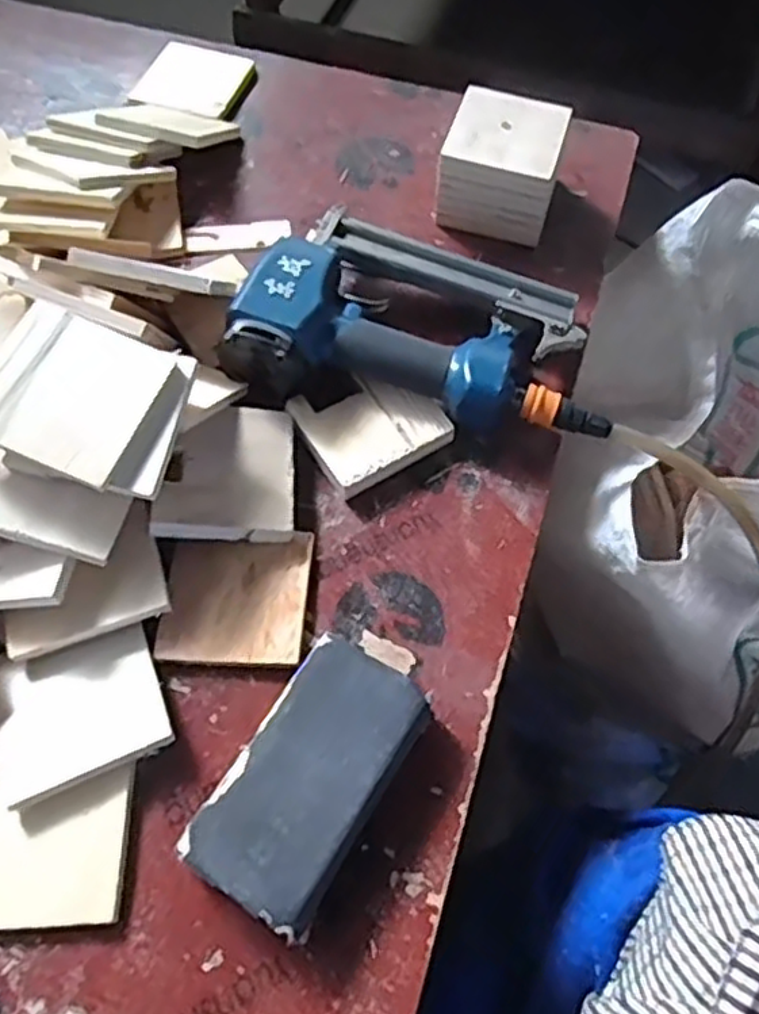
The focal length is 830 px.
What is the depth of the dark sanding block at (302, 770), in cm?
45.3
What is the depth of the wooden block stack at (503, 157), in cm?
68.0
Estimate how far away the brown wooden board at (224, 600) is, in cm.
51.8
